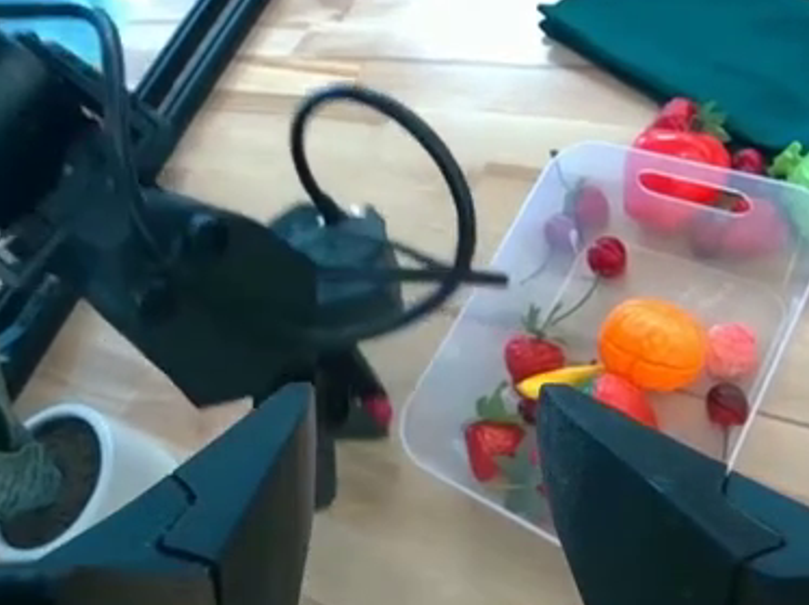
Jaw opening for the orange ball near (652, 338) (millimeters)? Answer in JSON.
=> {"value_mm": 50}
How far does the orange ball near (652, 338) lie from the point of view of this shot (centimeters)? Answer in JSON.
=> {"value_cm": 34.6}
